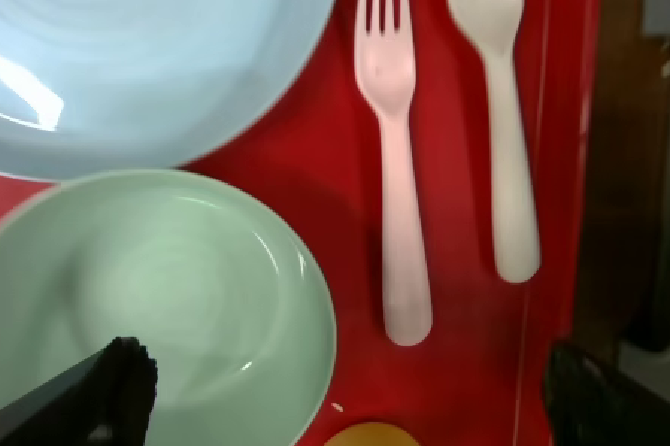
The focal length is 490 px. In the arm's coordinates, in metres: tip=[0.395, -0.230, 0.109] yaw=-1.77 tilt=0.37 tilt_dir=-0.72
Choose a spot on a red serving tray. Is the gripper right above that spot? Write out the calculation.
Red serving tray: at (452, 387)
Spot straight below the gripper: (297, 238)
Gap right in the image ≈ 0.078 m
Gap up in the image ≈ -0.081 m
Image right, in the arm's axes = (cos(yaw), sin(yaw)) = (cos(-1.77), sin(-1.77)) = (-0.198, -0.980)
Image up, in the arm's axes = (-sin(yaw), cos(yaw)) = (0.980, -0.198)
Move = gap right × image right + gap up × image up = 0.078 × (-0.198, -0.980) + (-0.081) × (0.980, -0.198) = (-0.095, -0.060) m
Target = tip + move = (0.395, -0.230) + (-0.095, -0.060) = (0.300, -0.290) m
Length of the move = √((-0.095)² + (-0.060)²) = 0.112 m
Lined up (within 0.02 m)? 0.112 ≥ 0.02, so no
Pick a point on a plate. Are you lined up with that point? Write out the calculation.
Plate: at (146, 255)
Spot straight below the gripper: (297, 238)
Gap right in the image ≈ -0.061 m
Gap up in the image ≈ -0.007 m
Image right, in the arm's axes = (cos(yaw), sin(yaw)) = (cos(-1.77), sin(-1.77)) = (-0.198, -0.980)
Image up, in the arm's axes = (-sin(yaw), cos(yaw)) = (0.980, -0.198)
Move = gap right × image right + gap up × image up = -0.061 × (-0.198, -0.980) + (-0.007) × (0.980, -0.198) = (0.005, 0.061) m
Target = tip + move = (0.395, -0.230) + (0.005, 0.061) = (0.400, -0.169) m
Length of the move = √(0.005² + 0.061²) = 0.061 m
Lined up (within 0.02 m)? 0.061 ≥ 0.02, so no
